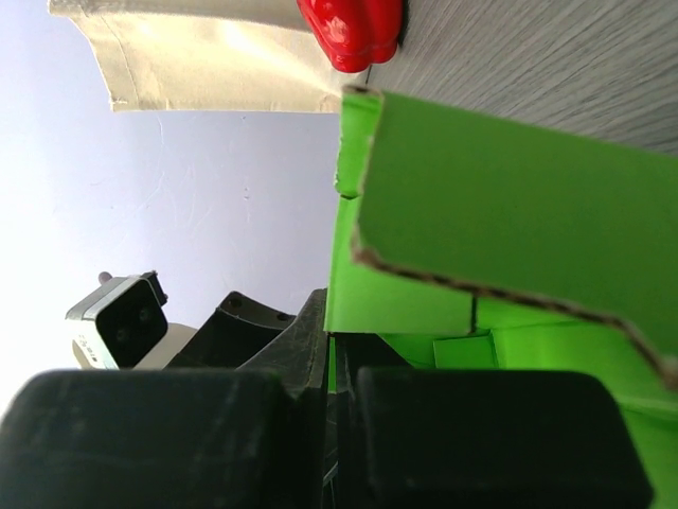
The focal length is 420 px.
How much more must the gripper move forward for its fingers to be level with the glossy red pepper near (356, 31)?
[A] 373 millimetres [B] 184 millimetres
B
What's the lateral misalignment of the glossy red pepper near (356, 31) relative to the jaws in mm?
12 millimetres to the right
